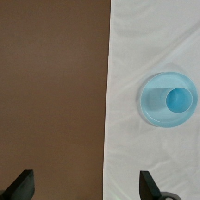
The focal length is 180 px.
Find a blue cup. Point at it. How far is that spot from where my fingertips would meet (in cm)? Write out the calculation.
Where the fingertips would meet: at (86, 181), depth ≈ 16.4 cm
Blue cup: at (179, 100), depth ≈ 57.1 cm
Forward = object depth − fingertip depth = 57.1 − 16.4 = 40.7 cm
Right of the fingertips ≈ 27.1 cm
Down from the fingertips ≈ -10.3 cm
Distance = √(forward² + right² + down²) = √(40.7² + 27.1² + (-10.3)²) = 50.0 cm
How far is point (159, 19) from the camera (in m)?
0.547
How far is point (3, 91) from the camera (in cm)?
62.9
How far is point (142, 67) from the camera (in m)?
0.581
